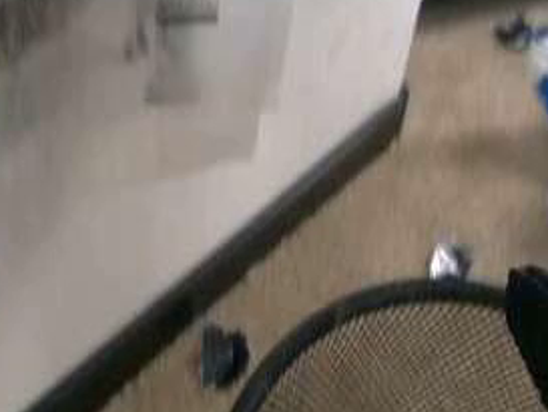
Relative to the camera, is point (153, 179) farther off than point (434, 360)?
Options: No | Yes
Yes
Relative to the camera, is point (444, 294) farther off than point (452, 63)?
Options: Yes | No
No
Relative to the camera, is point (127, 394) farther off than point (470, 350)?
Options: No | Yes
Yes
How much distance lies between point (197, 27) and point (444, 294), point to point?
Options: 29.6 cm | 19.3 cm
19.3 cm
